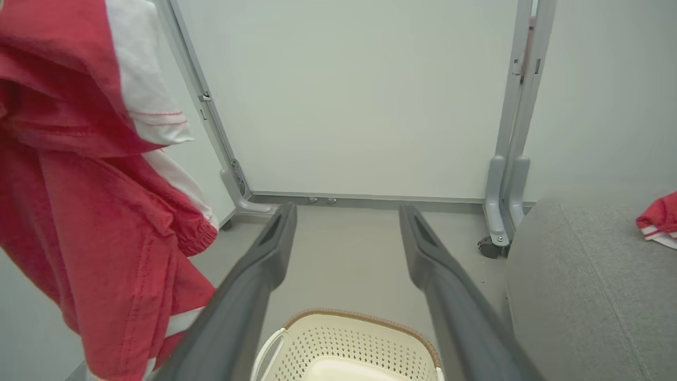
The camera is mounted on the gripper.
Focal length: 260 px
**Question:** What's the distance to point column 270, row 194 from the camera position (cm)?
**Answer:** Depth: 111.8 cm.

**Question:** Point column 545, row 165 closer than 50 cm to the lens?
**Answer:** no

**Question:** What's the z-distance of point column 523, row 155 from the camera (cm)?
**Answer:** Close to 73.7 cm.

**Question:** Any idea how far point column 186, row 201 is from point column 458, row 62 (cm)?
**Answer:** Around 72.1 cm, point to point.

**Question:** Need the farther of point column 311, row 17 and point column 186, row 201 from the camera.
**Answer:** Point column 311, row 17 is further away.

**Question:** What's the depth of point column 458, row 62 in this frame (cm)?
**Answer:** Around 66.7 cm.

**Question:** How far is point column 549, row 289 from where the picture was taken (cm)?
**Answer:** The camera is 35.7 cm from point column 549, row 289.

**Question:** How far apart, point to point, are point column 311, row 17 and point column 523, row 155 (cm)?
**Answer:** Close to 71.7 cm.

